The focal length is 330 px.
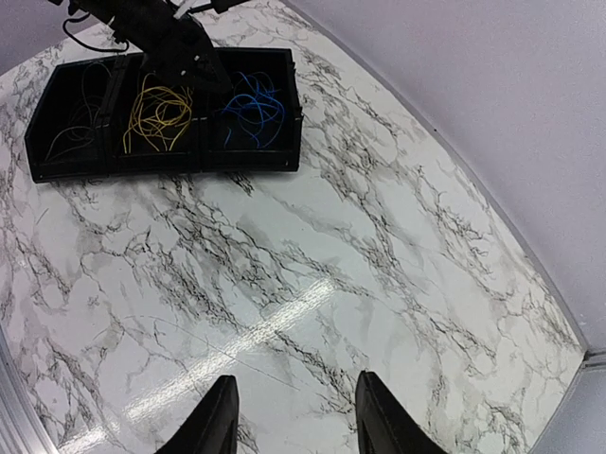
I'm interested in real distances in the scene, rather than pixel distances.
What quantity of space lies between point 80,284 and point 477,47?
62.6cm

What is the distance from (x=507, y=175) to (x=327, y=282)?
0.351 m

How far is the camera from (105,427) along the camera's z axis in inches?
10.68

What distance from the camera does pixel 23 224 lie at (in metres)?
0.342

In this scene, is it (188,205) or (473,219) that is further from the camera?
(473,219)

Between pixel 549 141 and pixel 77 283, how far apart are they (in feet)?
2.159

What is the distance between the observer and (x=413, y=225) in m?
0.431

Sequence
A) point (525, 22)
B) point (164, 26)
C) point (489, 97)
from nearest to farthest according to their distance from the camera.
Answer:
1. point (164, 26)
2. point (525, 22)
3. point (489, 97)

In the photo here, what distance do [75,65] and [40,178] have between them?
175mm

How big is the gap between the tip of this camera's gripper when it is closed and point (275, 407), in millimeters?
266

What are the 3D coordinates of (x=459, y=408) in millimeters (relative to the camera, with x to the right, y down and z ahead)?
(212, 237, 338)

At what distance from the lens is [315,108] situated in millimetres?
489

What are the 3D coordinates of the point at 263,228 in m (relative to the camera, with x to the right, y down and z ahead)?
(-0.038, 0.005, 0.396)

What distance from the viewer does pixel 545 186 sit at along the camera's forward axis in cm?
39.9

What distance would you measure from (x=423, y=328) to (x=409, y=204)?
0.567 ft

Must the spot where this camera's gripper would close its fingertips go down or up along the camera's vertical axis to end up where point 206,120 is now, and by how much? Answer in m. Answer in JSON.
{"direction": "up", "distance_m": 0.171}

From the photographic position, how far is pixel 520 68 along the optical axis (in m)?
0.343

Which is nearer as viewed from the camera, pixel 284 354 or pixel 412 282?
pixel 284 354

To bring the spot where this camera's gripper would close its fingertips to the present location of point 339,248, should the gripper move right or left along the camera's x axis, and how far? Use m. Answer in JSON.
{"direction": "right", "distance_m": 0.054}

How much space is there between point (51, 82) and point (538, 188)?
748mm

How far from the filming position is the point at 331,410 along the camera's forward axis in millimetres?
322

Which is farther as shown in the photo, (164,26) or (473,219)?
(473,219)

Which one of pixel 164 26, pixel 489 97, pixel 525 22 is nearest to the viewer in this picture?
pixel 164 26

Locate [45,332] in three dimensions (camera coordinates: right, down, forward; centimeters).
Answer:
(-29.9, 13.0, 29.8)

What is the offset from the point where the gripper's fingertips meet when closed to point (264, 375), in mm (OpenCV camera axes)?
(-34, 113, 234)

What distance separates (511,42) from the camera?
0.331m

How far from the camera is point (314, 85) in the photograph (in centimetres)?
51.0
